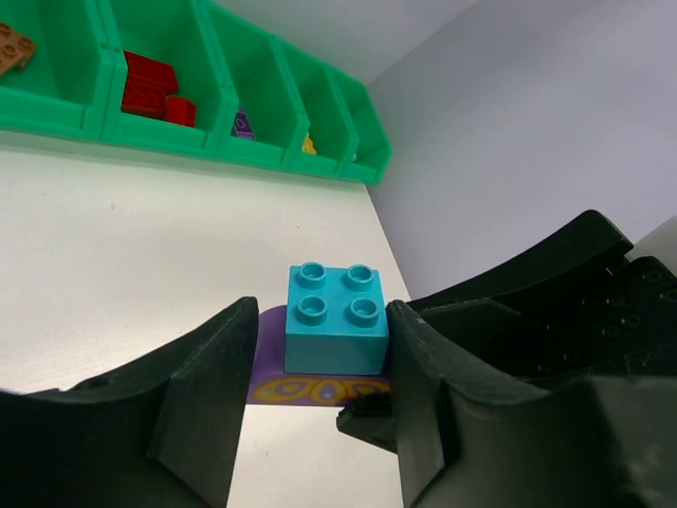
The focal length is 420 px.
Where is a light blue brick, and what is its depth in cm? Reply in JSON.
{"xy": [336, 325], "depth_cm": 12.4}
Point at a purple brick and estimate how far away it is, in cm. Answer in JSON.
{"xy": [273, 386], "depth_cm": 13.4}
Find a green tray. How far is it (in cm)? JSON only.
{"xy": [165, 31], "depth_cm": 46.0}
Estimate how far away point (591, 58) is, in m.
0.599
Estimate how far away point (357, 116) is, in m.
0.744
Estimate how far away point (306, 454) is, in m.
0.425
